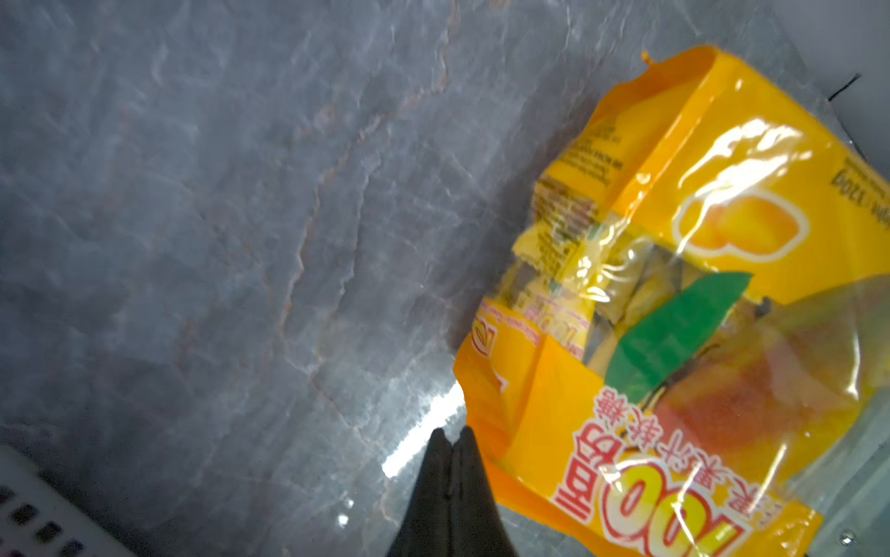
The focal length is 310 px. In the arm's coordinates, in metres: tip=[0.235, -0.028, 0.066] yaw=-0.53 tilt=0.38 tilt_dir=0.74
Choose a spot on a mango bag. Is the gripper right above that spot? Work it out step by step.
Mango bag: pixel (675, 352)
Where the gripper would land: (433, 371)
Error right in the image ≈ 0.074 m
Error up in the image ≈ 0.027 m
Image right, in the arm's axes = (cos(yaw), sin(yaw)) = (cos(-0.53), sin(-0.53)) = (0.863, -0.506)
Image up, in the arm's axes = (-sin(yaw), cos(yaw)) = (0.506, 0.863)
Move = error right × image right + error up × image up = 0.074 × (0.863, -0.506) + 0.027 × (0.506, 0.863) = (0.078, -0.014) m
Target = tip + move = (0.235, -0.028) + (0.078, -0.014) = (0.313, -0.042) m
Length of the move = √(0.078² + (-0.014)²) = 0.079 m
Lined up (within 0.02 m)? 0.079 ≥ 0.02, so no
